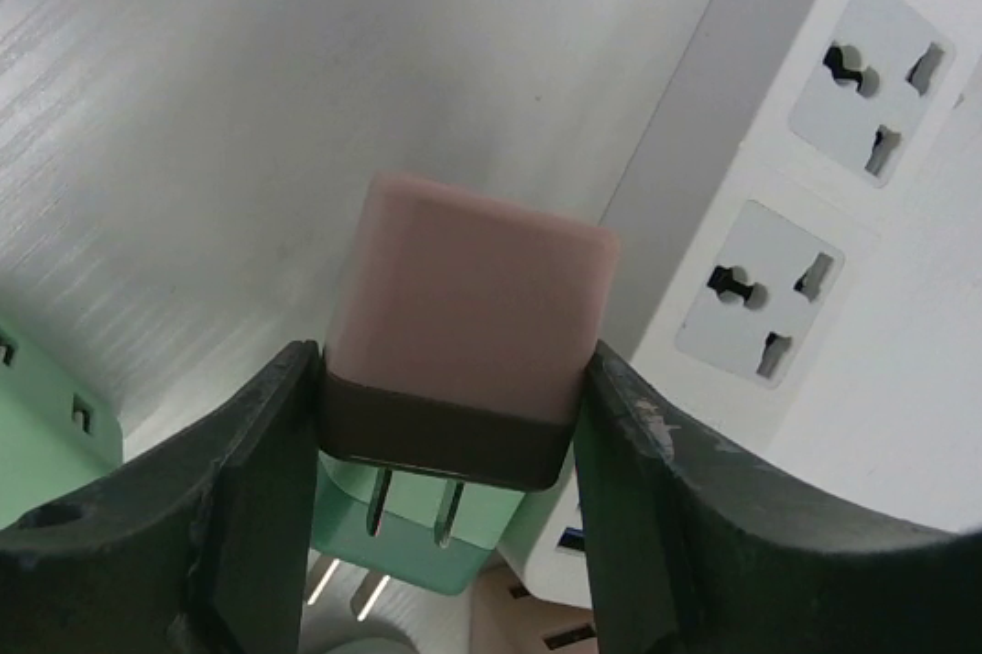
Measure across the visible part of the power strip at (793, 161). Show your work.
Real size: about 5.6 cm
Endpoints: (666, 93), (892, 214)
Size in pixels = sqrt((892 - 666)^2 + (214 - 93)^2) = 256 px
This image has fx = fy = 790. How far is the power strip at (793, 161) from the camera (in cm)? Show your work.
Distance from the camera = focal length * real size / size in pixels = 790 * 5.6 / 256 = 17.3 cm
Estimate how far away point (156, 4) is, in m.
0.135
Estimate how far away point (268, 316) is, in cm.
15.8
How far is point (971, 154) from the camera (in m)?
0.223
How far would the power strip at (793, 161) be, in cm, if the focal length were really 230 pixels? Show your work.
Distance from the camera = focal length * real size / size in pixels = 230 * 5.6 / 256 = 5.0 cm
